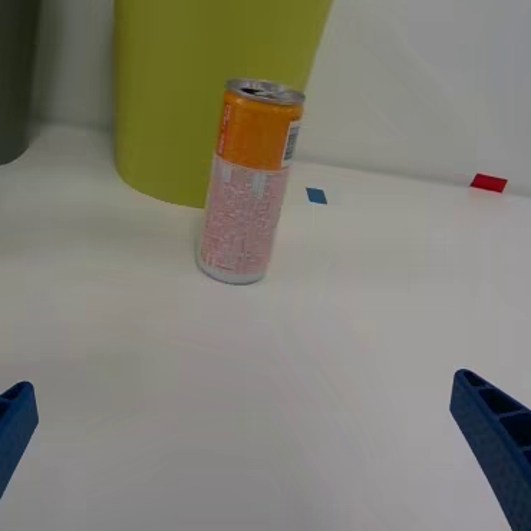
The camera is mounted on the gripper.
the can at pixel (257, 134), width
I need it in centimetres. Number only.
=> 4.9
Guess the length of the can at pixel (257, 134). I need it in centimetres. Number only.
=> 13.8
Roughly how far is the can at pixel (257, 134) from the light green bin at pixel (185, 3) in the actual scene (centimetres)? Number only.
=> 13.7
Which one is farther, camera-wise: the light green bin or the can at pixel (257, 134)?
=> light green bin
